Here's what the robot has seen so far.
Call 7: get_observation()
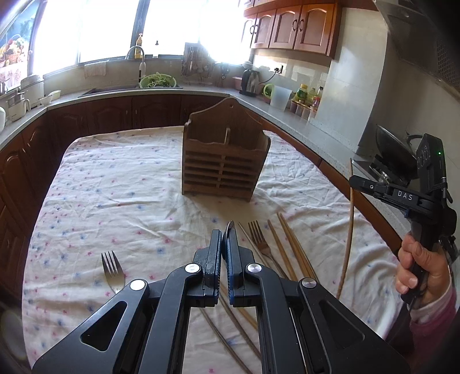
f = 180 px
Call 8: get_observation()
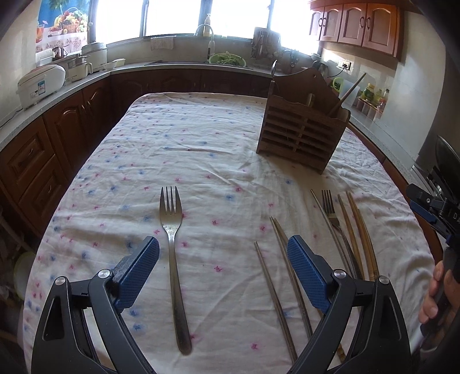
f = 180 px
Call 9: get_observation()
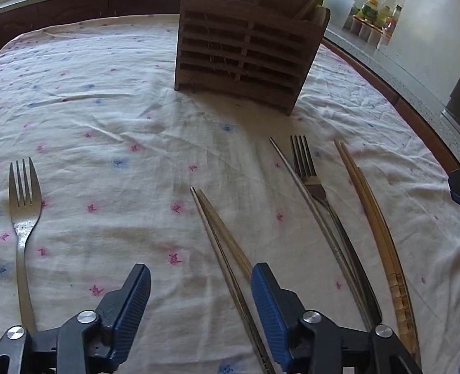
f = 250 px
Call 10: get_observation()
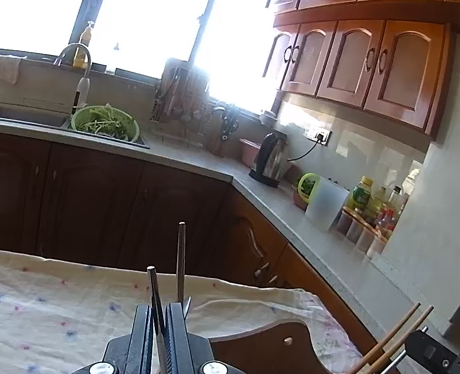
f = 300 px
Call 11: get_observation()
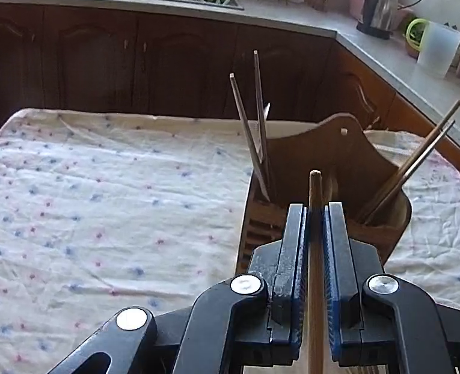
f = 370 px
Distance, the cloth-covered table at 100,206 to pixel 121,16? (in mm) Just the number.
907

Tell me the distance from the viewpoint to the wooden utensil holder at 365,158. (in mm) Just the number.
342

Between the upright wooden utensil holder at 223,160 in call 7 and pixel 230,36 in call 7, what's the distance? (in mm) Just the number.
1998

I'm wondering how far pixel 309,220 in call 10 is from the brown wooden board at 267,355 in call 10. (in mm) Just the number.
915

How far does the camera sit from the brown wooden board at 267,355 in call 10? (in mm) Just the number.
180

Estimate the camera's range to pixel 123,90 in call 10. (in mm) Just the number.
1446

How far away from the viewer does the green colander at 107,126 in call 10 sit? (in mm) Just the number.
1206

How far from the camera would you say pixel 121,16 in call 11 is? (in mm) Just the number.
1113

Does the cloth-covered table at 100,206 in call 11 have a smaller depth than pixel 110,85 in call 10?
Yes

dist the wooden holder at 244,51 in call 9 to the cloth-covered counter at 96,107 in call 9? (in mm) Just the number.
162

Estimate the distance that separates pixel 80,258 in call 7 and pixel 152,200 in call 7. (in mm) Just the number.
172

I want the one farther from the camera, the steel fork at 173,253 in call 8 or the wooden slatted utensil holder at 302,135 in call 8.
wooden slatted utensil holder

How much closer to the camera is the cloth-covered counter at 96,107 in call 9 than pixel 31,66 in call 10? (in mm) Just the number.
983

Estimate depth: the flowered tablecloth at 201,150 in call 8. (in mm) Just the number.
309

